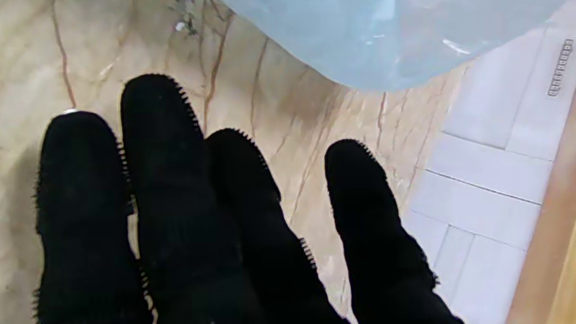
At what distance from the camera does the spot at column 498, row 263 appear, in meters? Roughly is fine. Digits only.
0.41
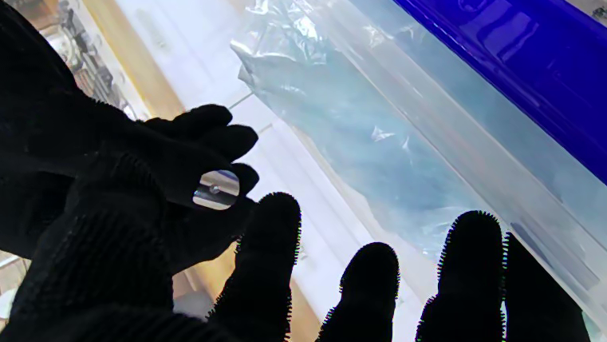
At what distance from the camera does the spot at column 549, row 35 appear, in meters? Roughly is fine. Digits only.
0.11
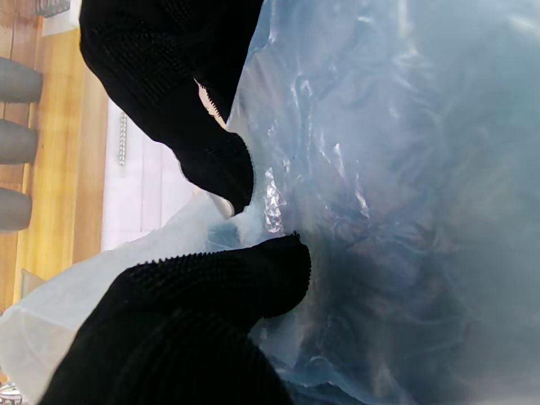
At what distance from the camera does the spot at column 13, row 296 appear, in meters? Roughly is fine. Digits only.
0.33
